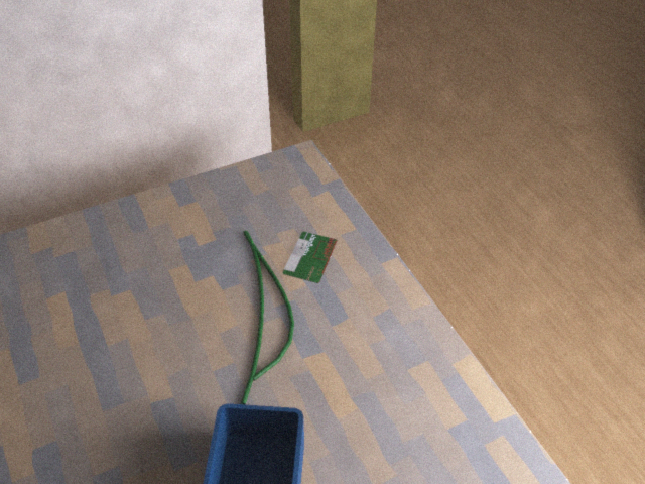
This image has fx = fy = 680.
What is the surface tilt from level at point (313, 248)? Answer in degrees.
0°

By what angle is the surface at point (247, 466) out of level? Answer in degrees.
0°

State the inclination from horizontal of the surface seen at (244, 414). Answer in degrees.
90°

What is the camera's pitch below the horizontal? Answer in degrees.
47°

